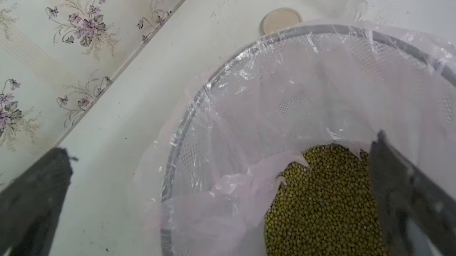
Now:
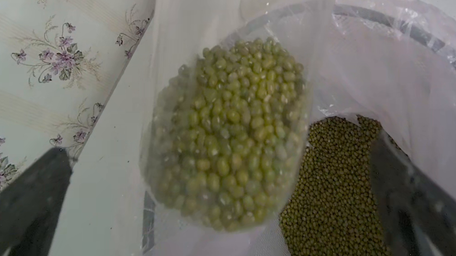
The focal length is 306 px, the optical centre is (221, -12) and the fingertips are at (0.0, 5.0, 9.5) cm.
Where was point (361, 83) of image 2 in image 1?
[380, 111]
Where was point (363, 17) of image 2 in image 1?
[400, 48]
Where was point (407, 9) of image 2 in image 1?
[442, 49]
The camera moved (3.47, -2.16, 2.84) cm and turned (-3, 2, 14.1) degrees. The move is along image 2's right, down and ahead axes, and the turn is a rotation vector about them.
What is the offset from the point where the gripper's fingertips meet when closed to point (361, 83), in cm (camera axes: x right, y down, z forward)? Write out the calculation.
Match in image 1: (380, 111)
Lens distortion: small
Without the rotation = (380, 111) rotated by (3, -2, -14.1) degrees = (387, 51)
Parallax in y = 51 - 83 = -32 px
Pixels from centre = 51 - (-12) = 63 px
Depth = (focal length × move down - pixels from centre × move ahead) / parallax = (306 × (-2.16) - 63 × 2.84) / (-32) = (-660.96 - 178.92) / (-32) = -839.88 / (-32) = 26.2 cm
Right of the camera ≈ 12.1 cm
Down from the camera ≈ 7.7 cm
From the fingertips = (right, down, depth) - fingertips = (12.1, 7.7, 26.2) - (0.0, 5.0, 9.5) = (12.1, 2.7, 16.7) cm
If I closed now, would that point be between the fingertips? no
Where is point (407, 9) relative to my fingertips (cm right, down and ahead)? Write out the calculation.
Match in image 1: (442, 49)
Lens distortion: small, but non-square pixels can throw off triangulation
Depth by eye ≈ 19.4 cm
Right of the camera = (x - centre x) × depth / focal length = (407 - 221) × 19.4 / 306 = 11.8 cm
Down from the camera = (y - centre y) × depth / focal length = (9 - (-12)) × 19.4 / 306 = 1.3 cm
From the fingertips = (right, down, depth) - fingertips = (11.8, 1.3, 19.4) - (0.0, 5.0, 9.5) = (11.8, -3.7, 9.9) cm
If I closed now, would that point be between the fingertips? no
